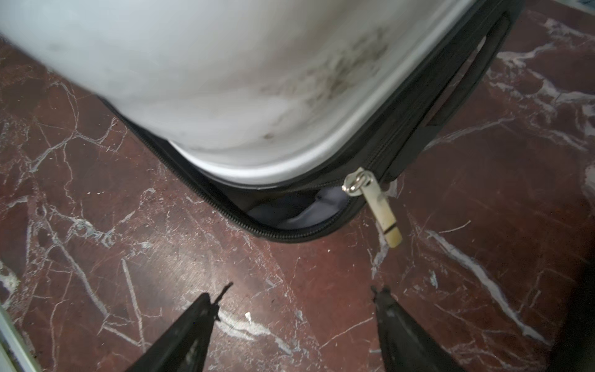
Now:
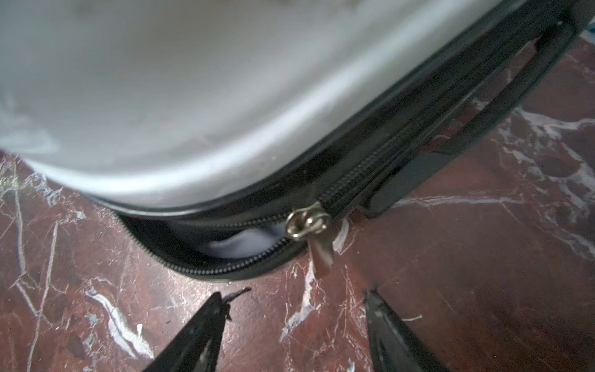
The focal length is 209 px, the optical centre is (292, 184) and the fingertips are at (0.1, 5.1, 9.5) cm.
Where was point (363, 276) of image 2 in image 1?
[420, 207]
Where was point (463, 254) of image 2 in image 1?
[485, 167]
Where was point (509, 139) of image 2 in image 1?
[491, 75]
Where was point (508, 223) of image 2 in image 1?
[508, 136]
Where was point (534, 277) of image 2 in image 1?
[534, 168]
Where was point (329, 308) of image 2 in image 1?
[402, 240]
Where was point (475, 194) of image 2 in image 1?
[480, 122]
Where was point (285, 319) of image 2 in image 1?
[371, 261]
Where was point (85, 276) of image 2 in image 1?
[176, 294]
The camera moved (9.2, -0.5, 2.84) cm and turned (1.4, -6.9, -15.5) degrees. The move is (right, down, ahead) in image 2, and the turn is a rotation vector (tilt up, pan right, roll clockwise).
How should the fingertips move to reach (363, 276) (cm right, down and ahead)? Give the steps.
Same point in image 1: (420, 207)
Lens distortion: small
Corrected for the turn = (420, 207) rotated by (-1.4, 6.9, 15.5) degrees = (445, 254)
Parallax in x = 445 - 363 = 82 px
Pixels from centre = 445 - 292 = 153 px
Depth = (focal length * move right - pixels from centre * move ahead) / parallax = (209 * 9.2 - 153 * 2.84) / 82 = (1922.8 - 434.52) / 82 = 1488.28 / 82 = 18.1 cm
Right of the camera ≈ 6.1 cm
Down from the camera ≈ 7.5 cm
From the fingertips = (right, down, depth) - fingertips = (6.1, 7.5, 18.1) - (0.1, 5.1, 9.5) = (6.0, 2.4, 8.6) cm
Is that point where the fingertips would close? no
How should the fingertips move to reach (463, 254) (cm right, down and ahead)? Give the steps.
Same point in image 1: (485, 167)
Lens distortion: small
Corrected for the turn = (485, 167) rotated by (-1.4, 6.9, 15.5) degrees = (534, 233)
Parallax in x = 534 - 463 = 71 px
Pixels from centre = 534 - 292 = 242 px
Depth = (focal length * move right - pixels from centre * move ahead) / parallax = (209 * 9.2 - 242 * 2.84) / 71 = (1922.8 - 687.28) / 71 = 1235.52 / 71 = 17.4 cm
Right of the camera ≈ 14.3 cm
Down from the camera ≈ 5.4 cm
From the fingertips = (right, down, depth) - fingertips = (14.3, 5.4, 17.4) - (0.1, 5.1, 9.5) = (14.2, 0.3, 7.9) cm
Is that point where the fingertips would close? no
